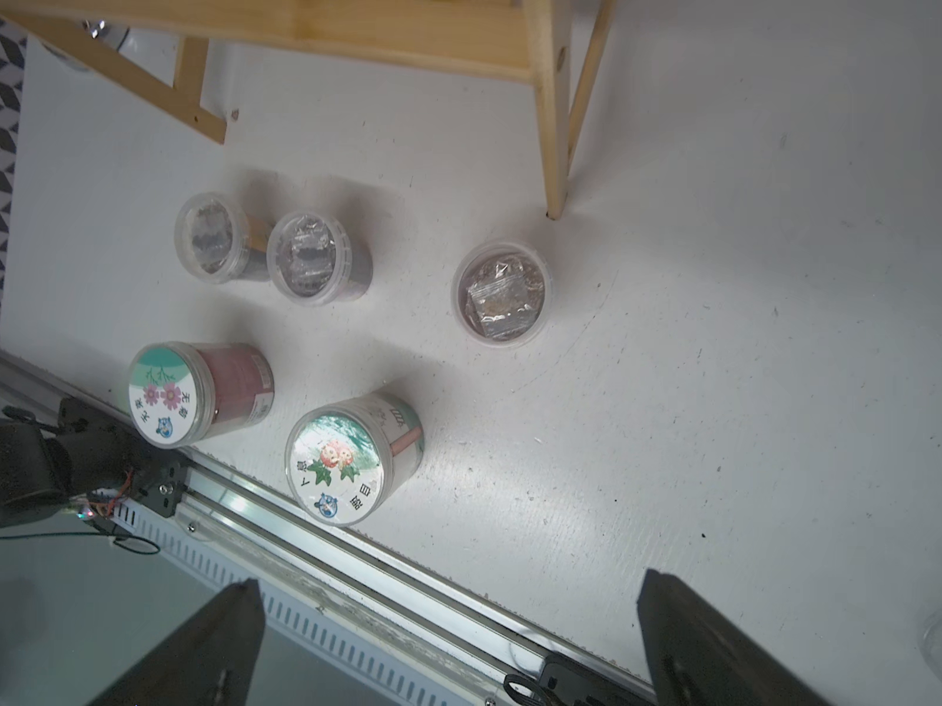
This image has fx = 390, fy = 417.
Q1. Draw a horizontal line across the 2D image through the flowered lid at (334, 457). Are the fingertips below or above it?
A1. Below

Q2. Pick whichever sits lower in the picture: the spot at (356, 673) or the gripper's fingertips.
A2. The spot at (356, 673)

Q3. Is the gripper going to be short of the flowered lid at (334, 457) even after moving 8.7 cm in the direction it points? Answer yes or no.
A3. Yes

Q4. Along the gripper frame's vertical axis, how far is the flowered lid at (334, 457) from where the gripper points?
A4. Down by 9.0 cm

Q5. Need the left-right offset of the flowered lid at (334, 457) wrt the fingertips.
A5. Left by 6.8 cm

